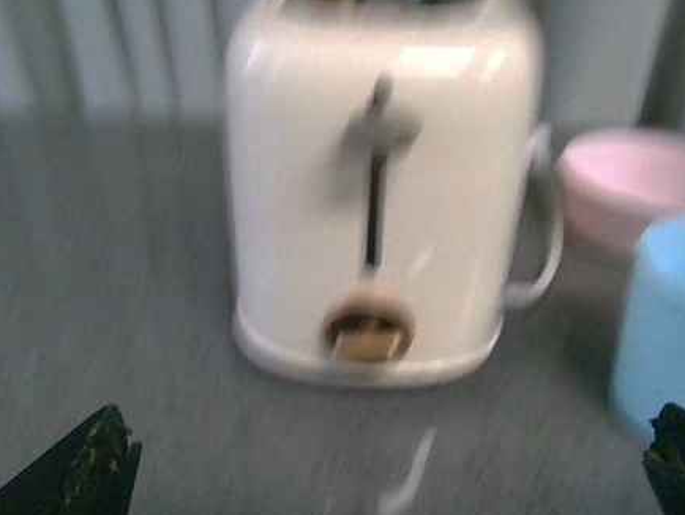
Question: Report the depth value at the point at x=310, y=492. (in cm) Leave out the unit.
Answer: 25.3

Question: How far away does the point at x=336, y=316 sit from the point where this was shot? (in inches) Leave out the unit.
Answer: 10.5

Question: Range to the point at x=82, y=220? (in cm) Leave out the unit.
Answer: 43.9

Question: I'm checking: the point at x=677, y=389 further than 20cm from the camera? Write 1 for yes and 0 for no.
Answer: 1

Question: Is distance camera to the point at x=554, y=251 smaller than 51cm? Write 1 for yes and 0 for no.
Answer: 1

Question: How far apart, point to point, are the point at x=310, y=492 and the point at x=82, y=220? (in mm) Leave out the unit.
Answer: 280

